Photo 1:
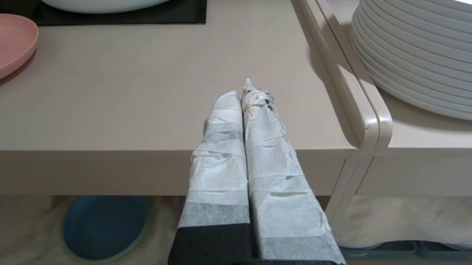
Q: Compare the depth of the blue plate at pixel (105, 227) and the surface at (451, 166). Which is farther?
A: The blue plate at pixel (105, 227).
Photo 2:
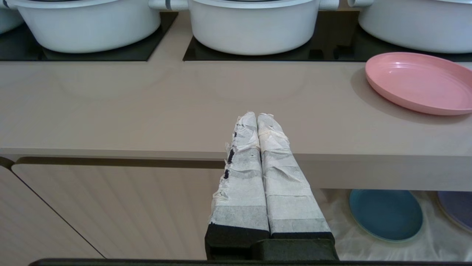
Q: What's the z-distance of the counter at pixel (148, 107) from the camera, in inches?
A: 15.1 inches.
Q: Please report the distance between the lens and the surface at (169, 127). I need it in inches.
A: 13.6 inches.
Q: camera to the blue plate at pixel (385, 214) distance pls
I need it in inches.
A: 26.7 inches.
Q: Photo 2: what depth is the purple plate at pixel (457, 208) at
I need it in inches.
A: 26.1 inches.
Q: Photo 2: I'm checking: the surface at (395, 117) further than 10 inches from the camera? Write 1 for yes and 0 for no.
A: 1
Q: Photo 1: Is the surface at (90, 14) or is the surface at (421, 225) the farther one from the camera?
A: The surface at (421, 225).
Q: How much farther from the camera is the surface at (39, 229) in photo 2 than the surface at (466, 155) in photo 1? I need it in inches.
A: 4.2 inches.
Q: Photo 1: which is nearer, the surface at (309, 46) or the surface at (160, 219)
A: The surface at (309, 46).
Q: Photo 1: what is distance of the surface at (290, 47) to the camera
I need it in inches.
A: 17.3 inches.
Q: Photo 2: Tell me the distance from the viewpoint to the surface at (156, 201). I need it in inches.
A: 15.0 inches.
